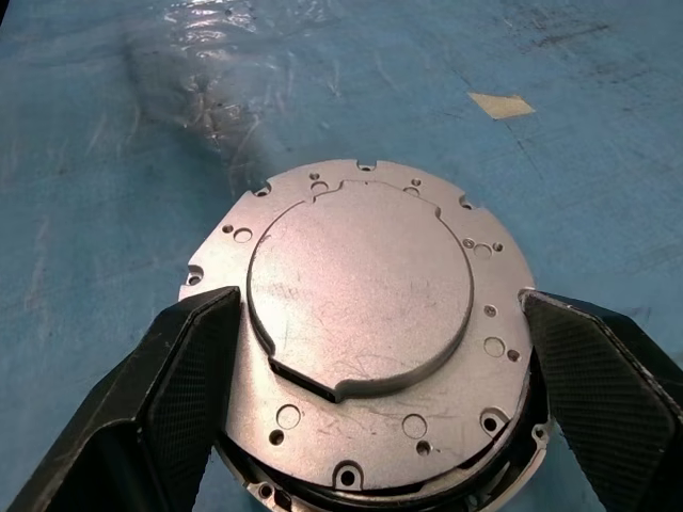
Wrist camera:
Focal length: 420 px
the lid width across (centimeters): 6
